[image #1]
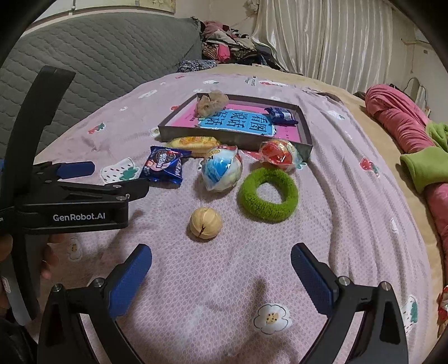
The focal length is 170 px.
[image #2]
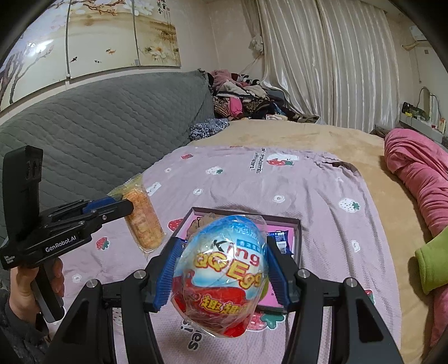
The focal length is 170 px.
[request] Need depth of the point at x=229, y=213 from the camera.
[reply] 46.5 centimetres
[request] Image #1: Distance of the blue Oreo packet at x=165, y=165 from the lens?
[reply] 22.9 centimetres
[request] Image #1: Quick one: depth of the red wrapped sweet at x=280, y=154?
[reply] 21.8 centimetres
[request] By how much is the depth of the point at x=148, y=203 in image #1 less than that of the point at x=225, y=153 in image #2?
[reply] 62.9 centimetres
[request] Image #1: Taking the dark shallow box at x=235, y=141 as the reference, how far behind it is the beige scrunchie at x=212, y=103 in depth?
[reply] 8.4 centimetres
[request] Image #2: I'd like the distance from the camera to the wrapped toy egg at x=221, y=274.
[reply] 7.3 centimetres
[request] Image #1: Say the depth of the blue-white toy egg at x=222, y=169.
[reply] 18.9 centimetres
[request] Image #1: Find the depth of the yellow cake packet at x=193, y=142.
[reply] 27.5 centimetres
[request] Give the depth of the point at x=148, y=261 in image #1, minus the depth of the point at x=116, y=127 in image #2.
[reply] -59.9 centimetres
